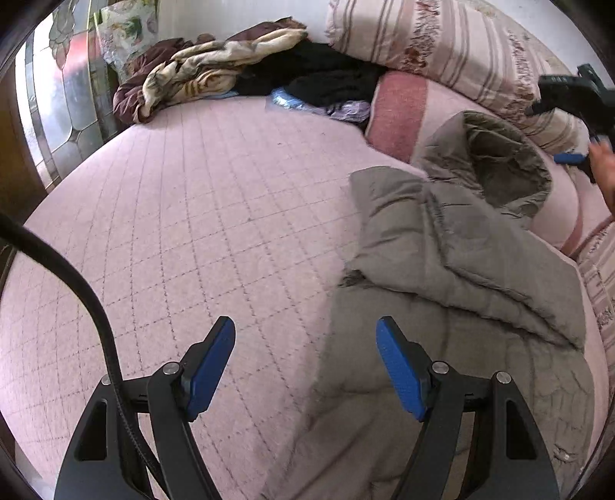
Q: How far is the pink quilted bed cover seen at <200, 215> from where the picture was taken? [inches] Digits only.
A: 9.5
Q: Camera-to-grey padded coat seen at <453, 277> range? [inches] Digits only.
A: 7.0
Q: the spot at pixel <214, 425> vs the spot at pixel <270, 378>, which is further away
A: spot at pixel <270, 378>
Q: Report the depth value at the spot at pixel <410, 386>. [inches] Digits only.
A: 2.6
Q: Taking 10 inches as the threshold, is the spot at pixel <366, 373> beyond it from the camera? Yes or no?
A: No.
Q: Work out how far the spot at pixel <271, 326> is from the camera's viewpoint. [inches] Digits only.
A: 7.1
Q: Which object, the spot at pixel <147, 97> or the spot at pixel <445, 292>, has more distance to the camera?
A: spot at pixel <147, 97>
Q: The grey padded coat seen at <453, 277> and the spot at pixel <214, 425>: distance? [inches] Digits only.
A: 8.7
